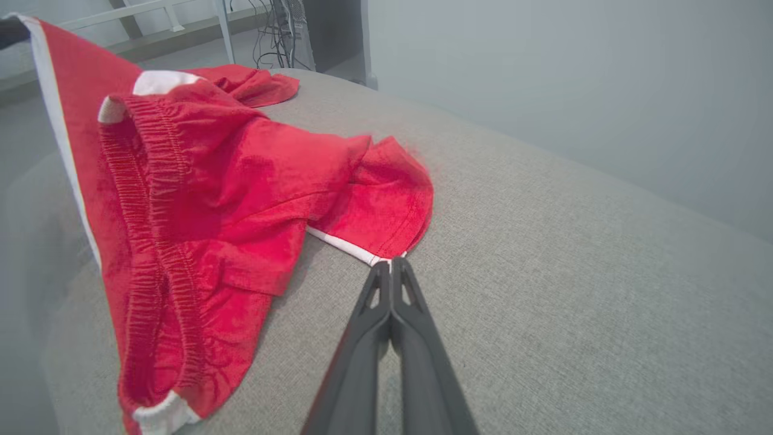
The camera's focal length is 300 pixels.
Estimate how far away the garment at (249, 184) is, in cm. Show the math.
True span ≈ 20.7 cm
Edges: (85, 227), (399, 146)
Span in pixels = sqrt((399 - 85)^2 + (227 - 146)^2) = 324 px
Distance from the camera = focal length * true span / span in pixels = 300 * 20.7 / 324 = 19.2 cm
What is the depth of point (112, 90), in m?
0.185
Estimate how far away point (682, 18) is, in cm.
38.1
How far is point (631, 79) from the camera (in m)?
0.455
